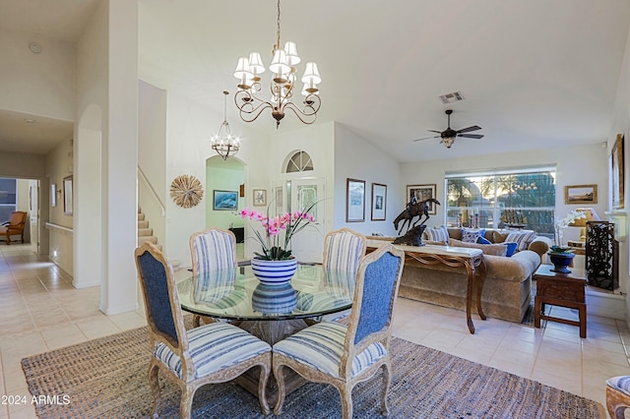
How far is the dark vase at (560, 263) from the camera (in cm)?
319.5
